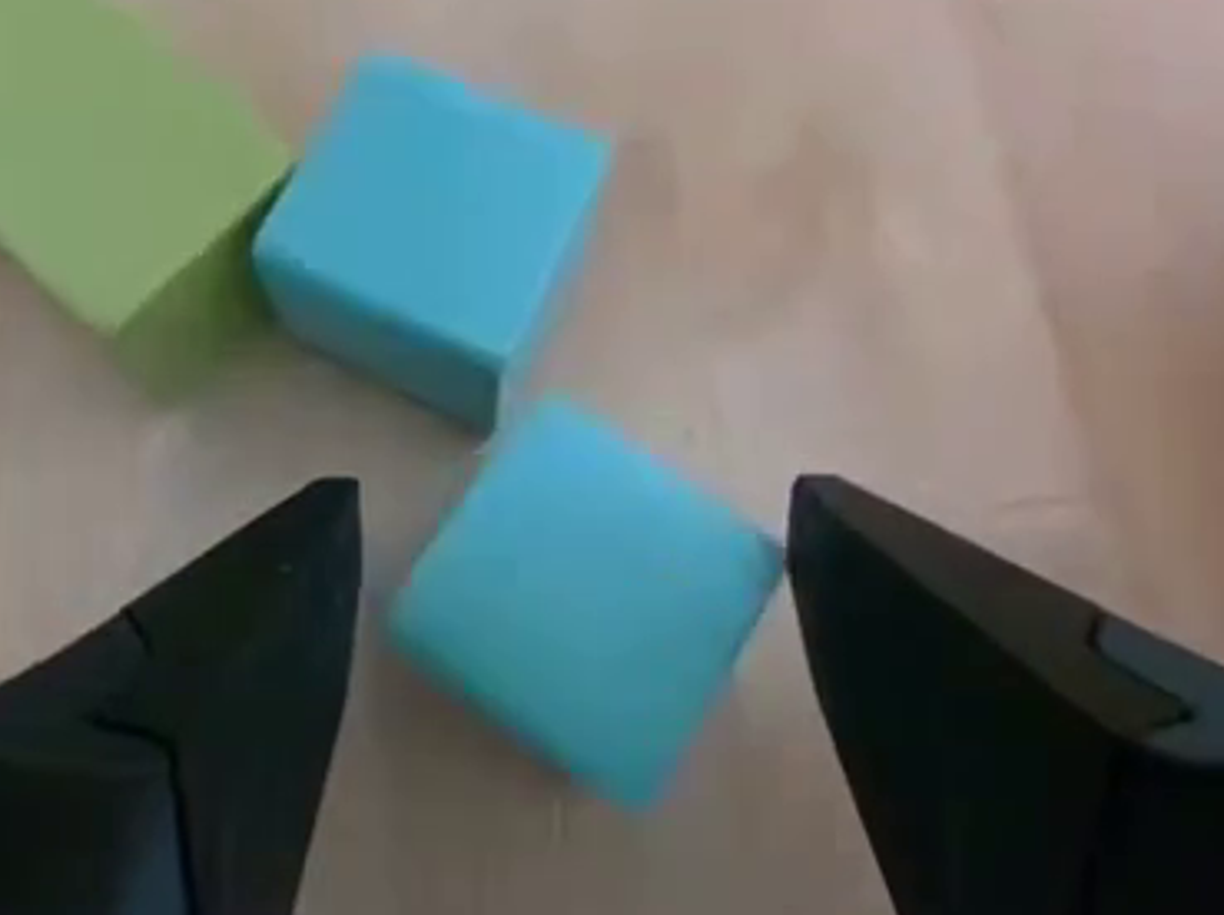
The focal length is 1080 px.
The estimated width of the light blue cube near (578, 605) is 1.2 inches.
